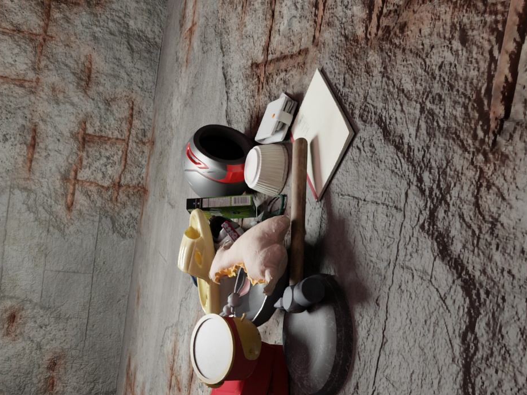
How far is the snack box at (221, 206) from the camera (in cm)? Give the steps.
Edges: (187, 210), (255, 205)
Real span across the view ≈ 15.7 cm
Span in the image = √((255 - 187)² + (210 - 205)²) = 68 px
Focal length ≈ 520 px
Distance from the camera = focal length × real span / span in the image = 520 × 15.7 / 68 = 120.1 cm
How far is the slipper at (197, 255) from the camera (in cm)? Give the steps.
Edges: (195, 208), (207, 313)
Real span across the view ≈ 23.7 cm
Span in the image = √((207 - 195)² + (313 - 208)²) = 106 px
Distance from the camera = focal length × real span / span in the image = 520 × 23.7 / 106 = 116.3 cm
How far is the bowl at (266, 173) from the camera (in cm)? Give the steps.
Edges: (267, 144), (267, 195)
Real span across the view ≈ 10.9 cm
Span in the image = 195 - 144 = 51 px
Distance from the camera = focal length × real span / span in the image = 520 × 10.9 / 51 = 111.1 cm
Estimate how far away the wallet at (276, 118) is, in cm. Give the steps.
Edges: (284, 93), (264, 144)
Real span across the view ≈ 11.5 cm
Span in the image = √((284 - 264)² + (144 - 93)²) = 55 px
Distance from the camera = focal length × real span / span in the image = 520 × 11.5 / 55 = 108.7 cm
